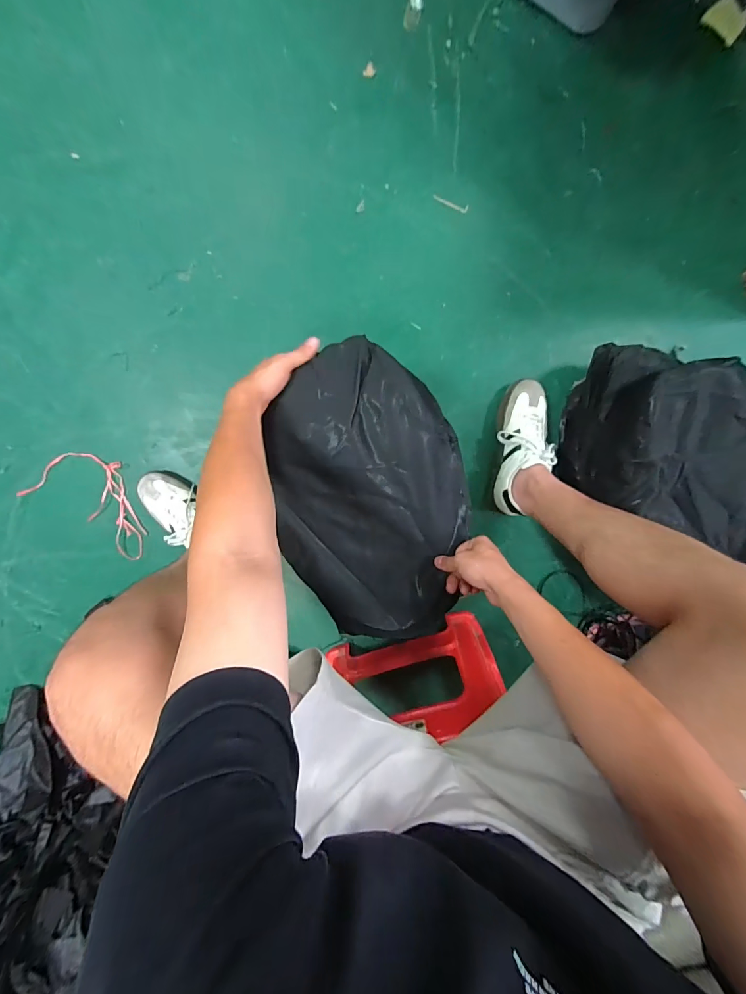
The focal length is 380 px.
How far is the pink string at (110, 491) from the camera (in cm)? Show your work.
Edges: (22, 489), (141, 557)
Actual size ≈ 29.1 cm
Size in pixels = sqrt((141 - 22)^2 + (557 - 489)^2) = 137 px
Depth = focal length * actual size / size in pixels = 380 * 29.1 / 137 = 80.7 cm
